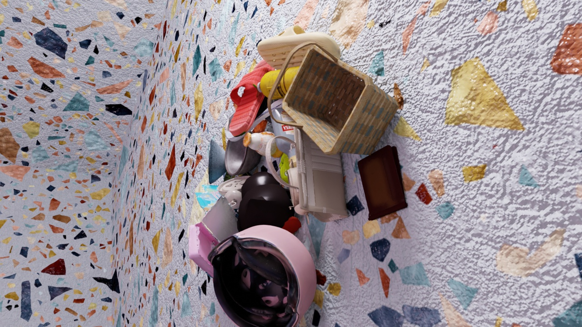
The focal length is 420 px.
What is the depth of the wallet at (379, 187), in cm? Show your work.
Edge pixels: (376, 150), (389, 214)
Actual size ≈ 11.6 cm
Size in the image = √((389 - 376)² + (214 - 150)²) = 65 px
Distance from the camera = focal length × actual size / size in the image = 420 × 11.6 / 65 = 75.0 cm
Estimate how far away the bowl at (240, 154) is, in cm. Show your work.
Edge pixels: (242, 137), (242, 174)
Actual size ≈ 10.6 cm
Size in the image = 174 - 137 = 37 px
Distance from the camera = focal length × actual size / size in the image = 420 × 10.6 / 37 = 120.3 cm
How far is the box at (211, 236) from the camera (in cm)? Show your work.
Edge pixels: (228, 203), (195, 263)
Actual size ≈ 16.3 cm
Size in the image = √((228 - 195)² + (263 - 203)²) = 68 px
Distance from the camera = focal length × actual size / size in the image = 420 × 16.3 / 68 = 100.7 cm
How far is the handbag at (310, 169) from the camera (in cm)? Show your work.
Edge pixels: (300, 128), (300, 214)
Actual size ≈ 16.3 cm
Size in the image = 214 - 128 = 86 px
Distance from the camera = focal length × actual size / size in the image = 420 × 16.3 / 86 = 79.6 cm
